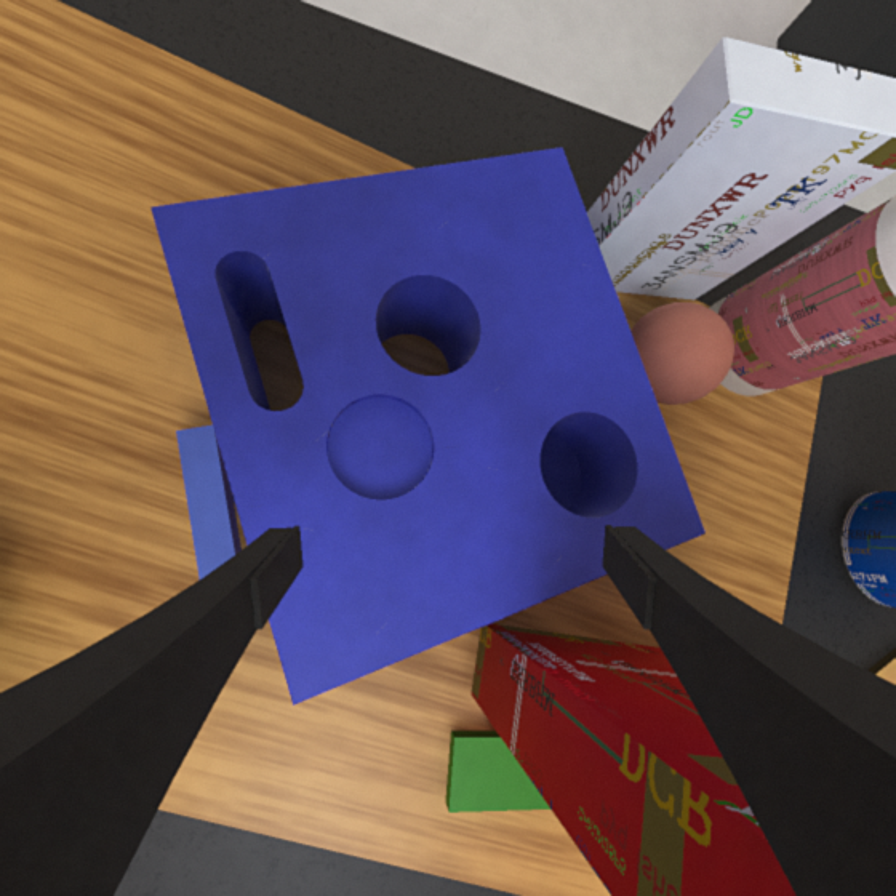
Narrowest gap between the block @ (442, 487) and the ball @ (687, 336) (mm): 23
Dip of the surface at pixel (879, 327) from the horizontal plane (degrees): 90
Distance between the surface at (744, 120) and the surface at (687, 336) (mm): 93
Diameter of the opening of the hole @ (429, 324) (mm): 45
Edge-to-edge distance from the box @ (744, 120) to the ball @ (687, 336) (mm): 22
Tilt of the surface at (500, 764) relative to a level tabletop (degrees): 0
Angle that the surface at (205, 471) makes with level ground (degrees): 0
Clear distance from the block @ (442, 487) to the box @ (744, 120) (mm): 17
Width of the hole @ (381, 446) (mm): 42
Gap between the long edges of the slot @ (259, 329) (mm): 20
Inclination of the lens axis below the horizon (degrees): 75
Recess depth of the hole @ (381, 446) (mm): 5
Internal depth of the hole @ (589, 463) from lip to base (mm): 51
